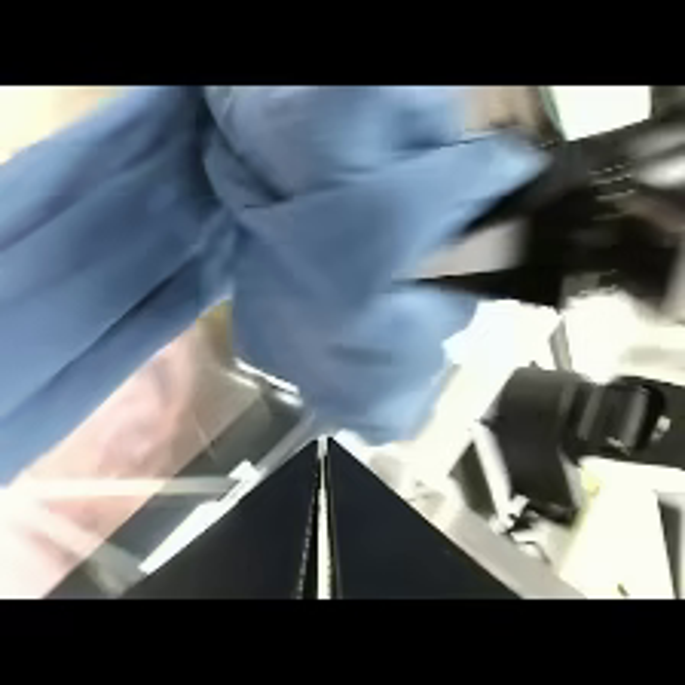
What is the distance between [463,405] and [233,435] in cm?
26.5

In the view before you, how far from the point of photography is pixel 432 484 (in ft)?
2.123

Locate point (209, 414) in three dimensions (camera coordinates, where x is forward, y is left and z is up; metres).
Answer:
(0.520, 0.078, -0.043)

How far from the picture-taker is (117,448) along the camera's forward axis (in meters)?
0.469

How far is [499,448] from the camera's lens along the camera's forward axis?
73.6cm

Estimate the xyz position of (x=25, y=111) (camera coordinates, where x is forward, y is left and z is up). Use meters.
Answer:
(0.401, 0.160, 0.133)

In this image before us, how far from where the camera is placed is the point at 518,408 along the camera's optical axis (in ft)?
2.341

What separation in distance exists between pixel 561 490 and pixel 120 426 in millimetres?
440

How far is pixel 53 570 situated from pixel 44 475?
0.200 feet

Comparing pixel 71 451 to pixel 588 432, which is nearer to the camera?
pixel 71 451

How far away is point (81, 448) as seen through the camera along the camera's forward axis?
0.450 meters

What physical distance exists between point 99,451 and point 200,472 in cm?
8.4

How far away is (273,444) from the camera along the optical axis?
1.871 feet

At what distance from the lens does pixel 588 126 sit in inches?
31.27

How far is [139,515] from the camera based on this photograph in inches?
19.19

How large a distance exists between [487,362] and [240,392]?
1.035 feet

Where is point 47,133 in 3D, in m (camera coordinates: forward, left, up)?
(0.413, 0.153, 0.124)

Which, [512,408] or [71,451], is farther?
[512,408]

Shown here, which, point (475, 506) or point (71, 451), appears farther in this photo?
point (475, 506)

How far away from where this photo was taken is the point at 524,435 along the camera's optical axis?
70.8 cm

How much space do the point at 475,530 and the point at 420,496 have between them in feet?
0.217
